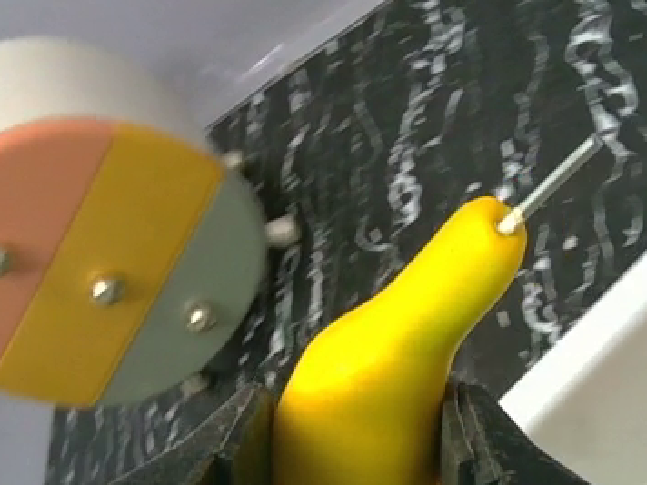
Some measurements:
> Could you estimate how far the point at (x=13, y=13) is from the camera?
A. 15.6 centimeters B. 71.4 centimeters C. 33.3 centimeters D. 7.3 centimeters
B
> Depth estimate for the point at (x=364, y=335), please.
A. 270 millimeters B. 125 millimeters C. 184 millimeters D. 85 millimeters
B
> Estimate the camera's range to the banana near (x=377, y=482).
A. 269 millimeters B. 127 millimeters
B
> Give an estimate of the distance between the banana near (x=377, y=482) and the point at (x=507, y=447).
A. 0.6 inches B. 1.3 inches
B
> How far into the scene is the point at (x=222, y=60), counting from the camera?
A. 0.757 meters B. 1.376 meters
A
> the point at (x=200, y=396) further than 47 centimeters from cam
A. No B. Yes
B
